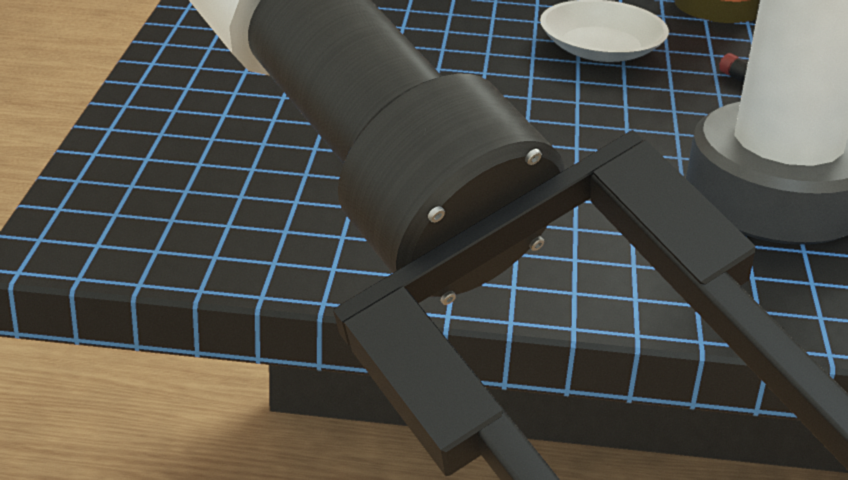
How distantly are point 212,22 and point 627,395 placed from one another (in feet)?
0.802

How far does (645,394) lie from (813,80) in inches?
6.53

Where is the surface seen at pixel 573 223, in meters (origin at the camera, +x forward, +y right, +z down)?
(0.652, 0.072, -0.008)

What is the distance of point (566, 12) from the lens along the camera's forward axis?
33.08 inches

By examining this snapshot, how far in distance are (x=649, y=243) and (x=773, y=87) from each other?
10.33 inches

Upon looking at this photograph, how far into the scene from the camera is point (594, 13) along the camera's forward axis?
0.846 metres

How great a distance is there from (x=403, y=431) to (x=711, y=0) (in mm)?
755

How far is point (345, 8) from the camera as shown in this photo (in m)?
0.436

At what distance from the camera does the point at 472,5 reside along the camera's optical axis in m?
0.872

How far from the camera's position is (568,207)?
413 mm

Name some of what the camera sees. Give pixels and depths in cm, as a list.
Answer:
- bowl [603,29]: 84.0 cm

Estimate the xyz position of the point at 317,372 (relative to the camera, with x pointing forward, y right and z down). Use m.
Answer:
(1.471, -0.116, 0.144)

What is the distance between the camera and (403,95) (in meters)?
0.399

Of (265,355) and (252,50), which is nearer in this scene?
(252,50)

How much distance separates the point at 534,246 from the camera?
16.81 inches

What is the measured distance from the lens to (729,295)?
37.7 centimetres

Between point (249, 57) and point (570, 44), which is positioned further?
point (570, 44)

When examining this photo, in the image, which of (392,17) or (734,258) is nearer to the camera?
(734,258)
